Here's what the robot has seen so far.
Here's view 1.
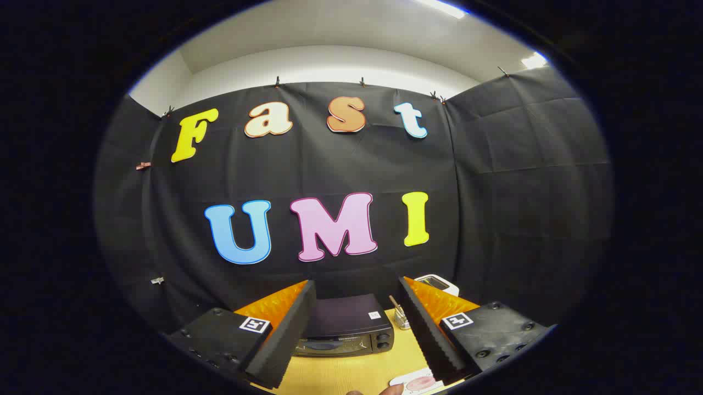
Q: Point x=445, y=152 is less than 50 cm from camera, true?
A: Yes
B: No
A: B
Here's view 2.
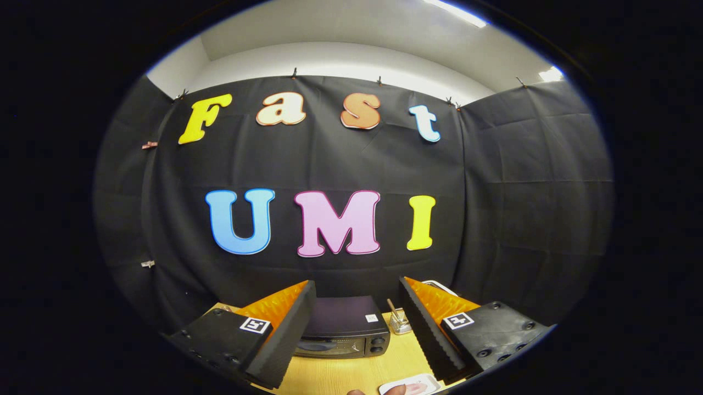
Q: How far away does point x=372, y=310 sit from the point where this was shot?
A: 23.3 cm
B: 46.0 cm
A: B
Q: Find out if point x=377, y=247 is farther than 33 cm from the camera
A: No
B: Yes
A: B
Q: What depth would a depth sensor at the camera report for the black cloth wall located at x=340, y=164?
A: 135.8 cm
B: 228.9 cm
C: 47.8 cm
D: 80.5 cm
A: D
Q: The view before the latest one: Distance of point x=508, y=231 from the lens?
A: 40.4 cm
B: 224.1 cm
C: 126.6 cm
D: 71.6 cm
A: D
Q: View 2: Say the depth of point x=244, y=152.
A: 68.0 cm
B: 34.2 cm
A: A
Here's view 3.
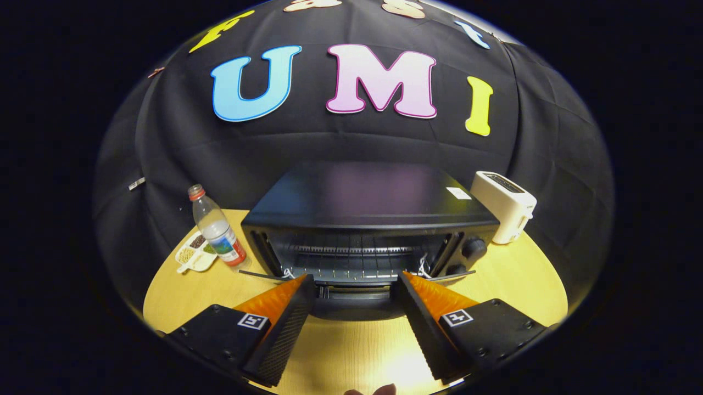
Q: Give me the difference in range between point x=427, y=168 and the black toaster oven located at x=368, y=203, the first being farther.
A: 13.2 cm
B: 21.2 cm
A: A
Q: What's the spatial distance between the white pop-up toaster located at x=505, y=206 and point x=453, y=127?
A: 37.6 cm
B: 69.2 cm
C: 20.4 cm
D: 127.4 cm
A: A
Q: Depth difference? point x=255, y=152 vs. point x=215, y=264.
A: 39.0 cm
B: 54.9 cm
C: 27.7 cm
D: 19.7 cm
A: D
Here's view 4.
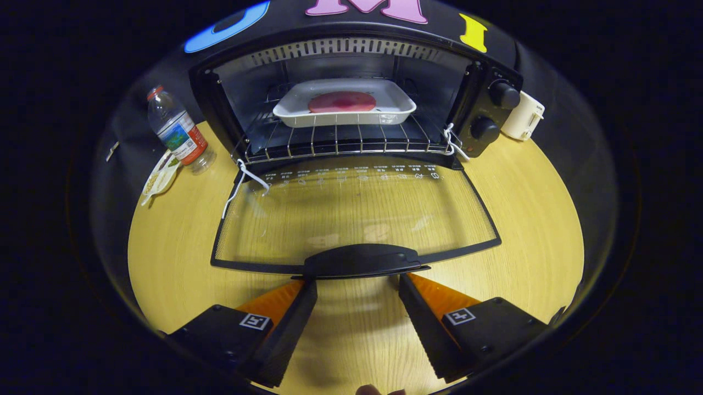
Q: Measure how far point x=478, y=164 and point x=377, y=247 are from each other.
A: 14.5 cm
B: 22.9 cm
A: B
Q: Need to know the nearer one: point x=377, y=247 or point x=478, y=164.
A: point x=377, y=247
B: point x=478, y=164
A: A
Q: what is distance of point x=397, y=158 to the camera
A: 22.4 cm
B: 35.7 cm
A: A
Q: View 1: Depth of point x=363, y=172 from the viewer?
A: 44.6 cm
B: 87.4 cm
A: B
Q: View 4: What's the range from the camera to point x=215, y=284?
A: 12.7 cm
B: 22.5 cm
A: A
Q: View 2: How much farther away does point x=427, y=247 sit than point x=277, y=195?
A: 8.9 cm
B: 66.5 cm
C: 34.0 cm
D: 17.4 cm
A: D
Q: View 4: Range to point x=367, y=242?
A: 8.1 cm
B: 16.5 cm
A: B
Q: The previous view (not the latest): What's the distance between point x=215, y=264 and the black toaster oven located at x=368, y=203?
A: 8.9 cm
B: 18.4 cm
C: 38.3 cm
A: C
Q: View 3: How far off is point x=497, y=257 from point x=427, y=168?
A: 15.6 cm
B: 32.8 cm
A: B
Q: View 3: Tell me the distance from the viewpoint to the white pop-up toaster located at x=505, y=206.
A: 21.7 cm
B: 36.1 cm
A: B
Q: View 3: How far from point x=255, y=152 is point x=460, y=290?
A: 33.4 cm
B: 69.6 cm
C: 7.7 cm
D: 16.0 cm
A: B
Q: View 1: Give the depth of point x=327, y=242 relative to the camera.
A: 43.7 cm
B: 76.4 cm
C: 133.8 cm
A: B
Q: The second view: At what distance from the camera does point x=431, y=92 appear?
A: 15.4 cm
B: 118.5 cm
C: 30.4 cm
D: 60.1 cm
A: B
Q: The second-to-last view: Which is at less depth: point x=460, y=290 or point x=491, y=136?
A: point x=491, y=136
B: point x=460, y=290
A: B
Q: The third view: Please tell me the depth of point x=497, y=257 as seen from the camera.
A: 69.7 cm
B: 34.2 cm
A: B
